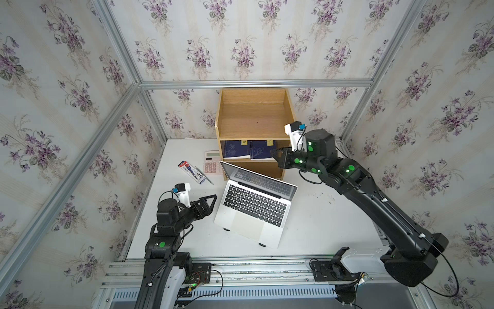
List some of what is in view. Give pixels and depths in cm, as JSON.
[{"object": "pink calculator", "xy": [213, 165], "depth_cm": 106.9}]
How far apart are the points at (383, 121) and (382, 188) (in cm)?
33.7
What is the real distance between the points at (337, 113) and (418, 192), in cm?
57.3
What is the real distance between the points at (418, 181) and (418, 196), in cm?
6.1
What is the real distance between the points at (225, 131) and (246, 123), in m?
0.109
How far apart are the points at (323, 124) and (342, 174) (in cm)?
82.9
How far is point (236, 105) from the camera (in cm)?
92.9
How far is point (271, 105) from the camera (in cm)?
93.3
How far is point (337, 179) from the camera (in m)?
0.452
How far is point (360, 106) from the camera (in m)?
1.072
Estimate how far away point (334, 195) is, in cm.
97.3
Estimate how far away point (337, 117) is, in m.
1.165
